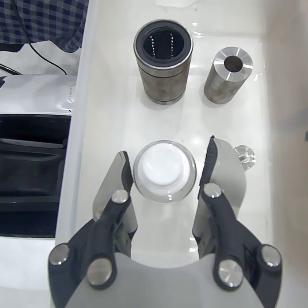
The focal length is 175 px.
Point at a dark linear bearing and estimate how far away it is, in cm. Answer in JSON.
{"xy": [163, 65], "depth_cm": 14.4}
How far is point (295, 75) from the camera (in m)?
0.167
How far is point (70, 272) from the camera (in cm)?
6.2
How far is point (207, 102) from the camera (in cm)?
21.5
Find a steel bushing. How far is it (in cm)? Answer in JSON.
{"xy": [227, 74], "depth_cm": 16.5}
